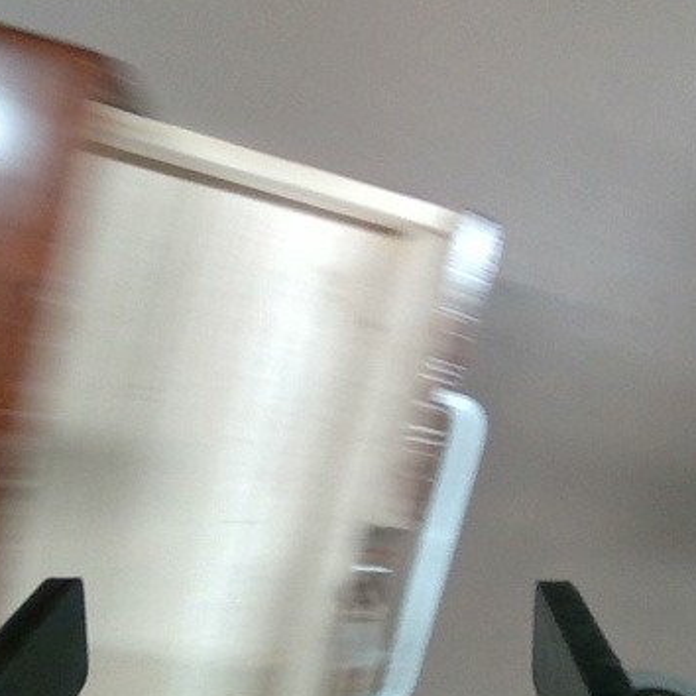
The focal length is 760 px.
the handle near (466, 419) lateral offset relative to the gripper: 3in right
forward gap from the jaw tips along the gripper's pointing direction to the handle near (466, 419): 14in
